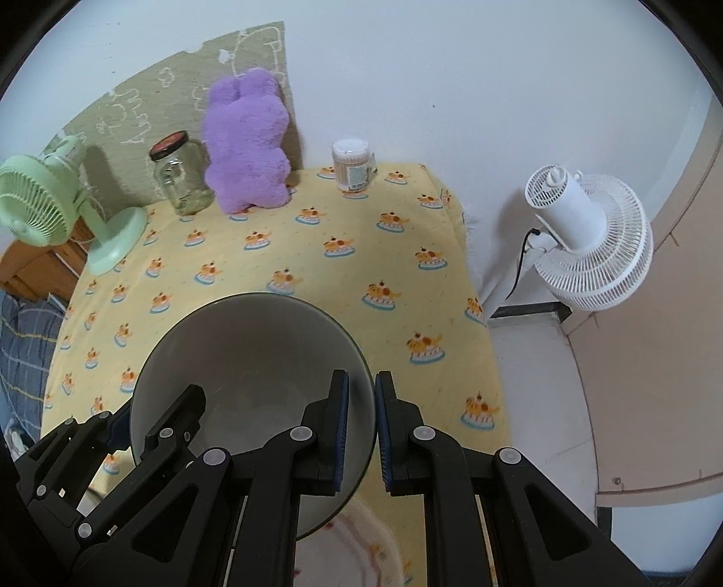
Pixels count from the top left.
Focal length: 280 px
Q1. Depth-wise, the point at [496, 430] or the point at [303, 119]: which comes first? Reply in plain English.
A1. Closer: the point at [496, 430]

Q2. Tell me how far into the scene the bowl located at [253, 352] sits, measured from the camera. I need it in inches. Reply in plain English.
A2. It's roughly 6.1 in from the lens.

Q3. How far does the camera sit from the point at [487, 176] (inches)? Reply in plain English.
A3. It's roughly 19.1 in from the lens.

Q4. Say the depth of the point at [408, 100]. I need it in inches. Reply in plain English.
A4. About 13.8 in from the camera.

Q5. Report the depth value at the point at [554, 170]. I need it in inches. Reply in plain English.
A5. About 13.0 in.

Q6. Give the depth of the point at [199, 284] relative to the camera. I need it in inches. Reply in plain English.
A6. 12.8 in, roughly.

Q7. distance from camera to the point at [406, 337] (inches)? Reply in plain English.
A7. Its depth is about 11.2 in.

